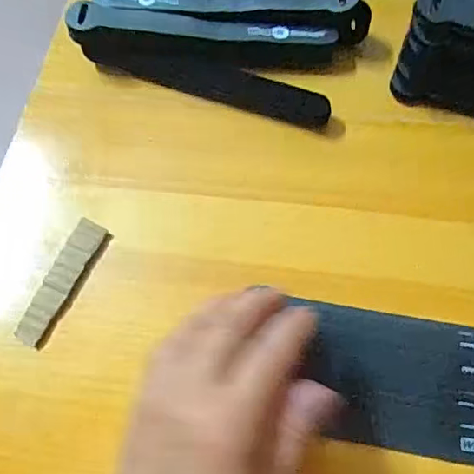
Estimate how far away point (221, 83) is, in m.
0.377
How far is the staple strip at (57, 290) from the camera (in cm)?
32.9
